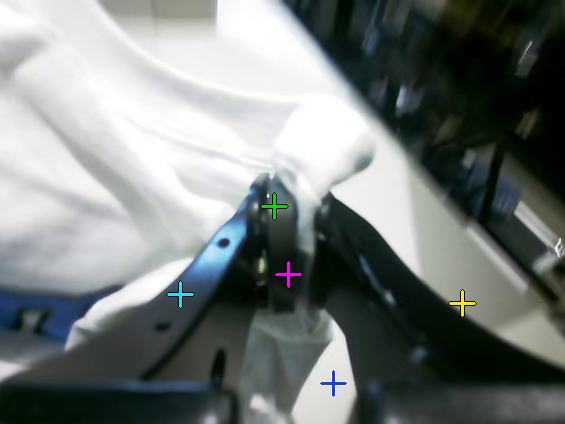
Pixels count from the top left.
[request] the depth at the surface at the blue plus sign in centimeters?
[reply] about 25.5 centimetres
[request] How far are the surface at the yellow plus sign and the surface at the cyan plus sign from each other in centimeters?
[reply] about 33.9 centimetres
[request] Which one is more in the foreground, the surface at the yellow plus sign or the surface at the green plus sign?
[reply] the surface at the green plus sign
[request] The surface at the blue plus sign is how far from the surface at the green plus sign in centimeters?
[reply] about 21.6 centimetres
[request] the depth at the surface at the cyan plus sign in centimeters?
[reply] about 6.7 centimetres
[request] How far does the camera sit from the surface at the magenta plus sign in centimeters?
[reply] about 9.4 centimetres
